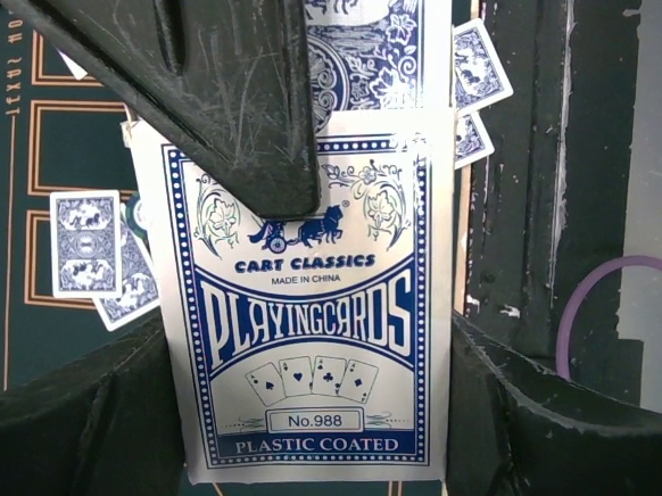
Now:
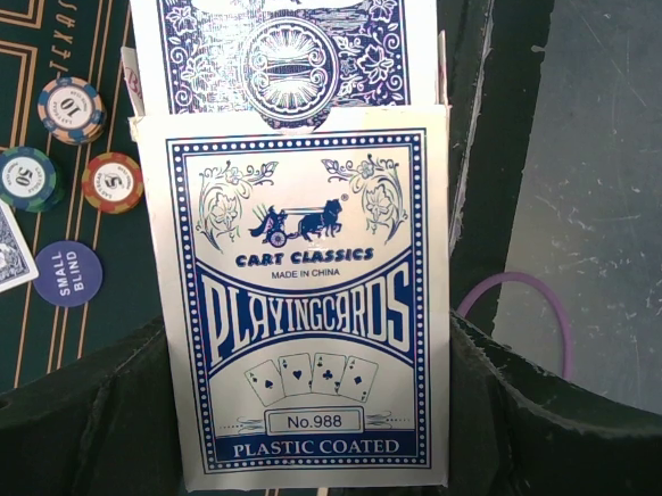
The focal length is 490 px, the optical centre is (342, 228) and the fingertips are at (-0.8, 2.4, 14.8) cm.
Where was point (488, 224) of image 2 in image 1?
[596, 208]
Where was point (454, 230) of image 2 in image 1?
[556, 220]
